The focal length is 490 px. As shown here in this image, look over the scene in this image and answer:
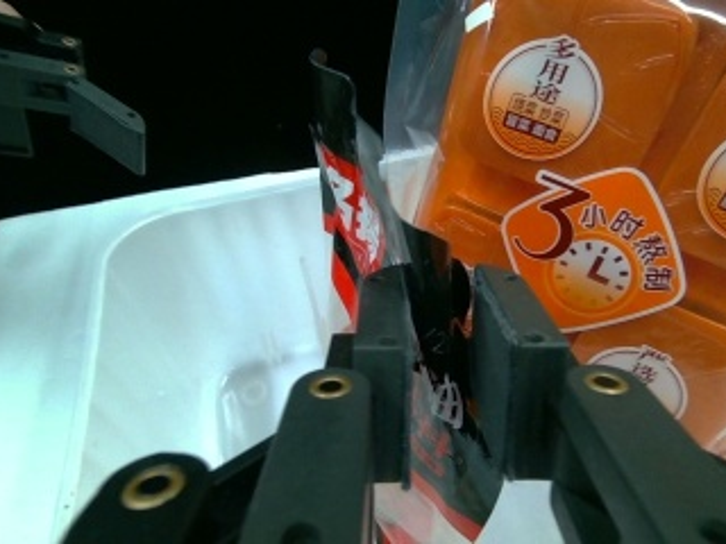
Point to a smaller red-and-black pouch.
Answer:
(373, 243)

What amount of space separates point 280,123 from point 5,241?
2.487 feet

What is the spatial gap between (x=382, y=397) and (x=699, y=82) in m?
0.124

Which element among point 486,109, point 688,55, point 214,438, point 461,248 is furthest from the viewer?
point 214,438

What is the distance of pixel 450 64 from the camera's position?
0.158 m

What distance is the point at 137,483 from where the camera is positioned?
2.21 inches

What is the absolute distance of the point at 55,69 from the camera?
21.9cm

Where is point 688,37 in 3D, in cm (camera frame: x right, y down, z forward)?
(8.7, -6.3, 12.5)

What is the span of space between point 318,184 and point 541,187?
83mm

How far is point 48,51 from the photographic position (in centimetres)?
23.1

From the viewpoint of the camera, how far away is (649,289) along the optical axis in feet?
0.500

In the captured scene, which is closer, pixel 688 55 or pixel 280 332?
pixel 688 55

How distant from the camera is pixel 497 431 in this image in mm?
81

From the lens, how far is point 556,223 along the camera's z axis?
0.520 ft

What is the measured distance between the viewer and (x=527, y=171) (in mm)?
157

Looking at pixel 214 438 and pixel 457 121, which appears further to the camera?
pixel 214 438

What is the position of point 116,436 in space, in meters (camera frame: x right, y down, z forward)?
(-0.068, 0.045, 0.141)

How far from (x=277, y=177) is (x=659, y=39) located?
10.70 inches
